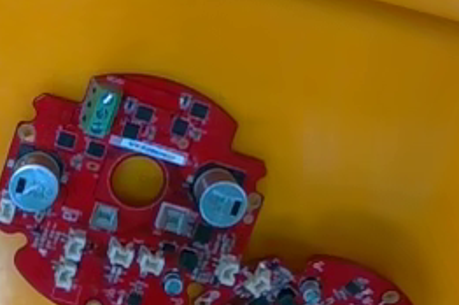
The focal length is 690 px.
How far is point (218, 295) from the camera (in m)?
0.257
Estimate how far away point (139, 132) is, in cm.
24.0
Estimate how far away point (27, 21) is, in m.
0.232
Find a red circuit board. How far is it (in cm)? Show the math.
Location: (158, 253)
Opposite edges: (6, 158), (247, 238)
Size in the image = √((247 − 6)² + (238 − 158)²) = 254 px
Actual size ≈ 9.1 cm
Depth = focal length × actual size / size in the image = 690 × 9.1 / 254 = 24.7 cm
